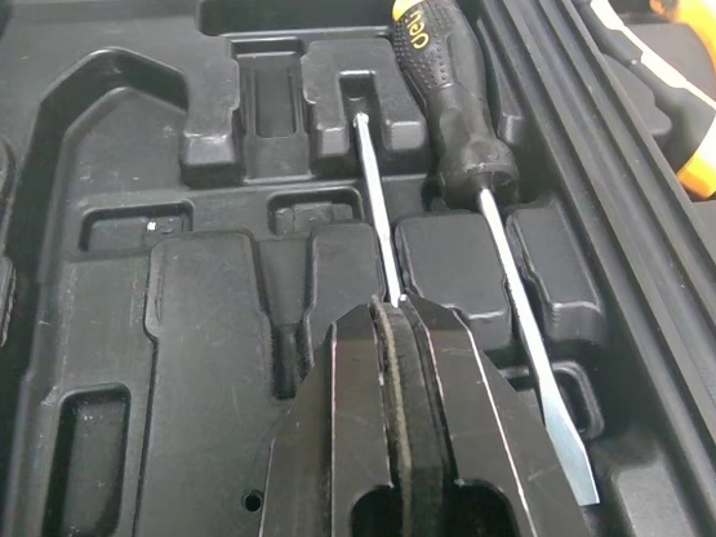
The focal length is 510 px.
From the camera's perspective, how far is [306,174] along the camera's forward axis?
0.138 meters

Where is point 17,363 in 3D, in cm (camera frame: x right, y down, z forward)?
(-7.2, 2.0, 10.6)

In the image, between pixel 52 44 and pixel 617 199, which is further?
pixel 52 44

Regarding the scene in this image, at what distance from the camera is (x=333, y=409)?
66mm

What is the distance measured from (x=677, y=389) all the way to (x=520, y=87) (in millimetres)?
84

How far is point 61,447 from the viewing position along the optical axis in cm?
10.3

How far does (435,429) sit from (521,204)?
7.5 cm

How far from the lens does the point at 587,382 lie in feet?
0.349

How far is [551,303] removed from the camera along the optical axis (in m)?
0.109

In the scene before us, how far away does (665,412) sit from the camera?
9.3 centimetres

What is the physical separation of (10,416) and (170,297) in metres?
0.039

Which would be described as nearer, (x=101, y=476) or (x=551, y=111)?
(x=101, y=476)

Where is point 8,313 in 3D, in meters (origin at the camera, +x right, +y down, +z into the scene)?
(-0.075, 0.010, 0.107)

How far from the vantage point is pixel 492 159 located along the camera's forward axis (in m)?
0.125

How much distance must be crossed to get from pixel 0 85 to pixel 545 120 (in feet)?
0.487

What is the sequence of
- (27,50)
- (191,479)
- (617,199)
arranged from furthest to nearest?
(27,50)
(617,199)
(191,479)

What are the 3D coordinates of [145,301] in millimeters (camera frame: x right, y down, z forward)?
(-45, 7, 107)

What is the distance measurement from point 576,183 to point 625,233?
1.7cm

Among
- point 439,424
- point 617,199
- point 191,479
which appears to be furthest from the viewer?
point 617,199

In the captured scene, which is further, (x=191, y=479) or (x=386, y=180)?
(x=386, y=180)

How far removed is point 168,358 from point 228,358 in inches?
0.47

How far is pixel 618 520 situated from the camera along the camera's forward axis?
0.087 metres

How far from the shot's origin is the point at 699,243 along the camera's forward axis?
0.349 feet
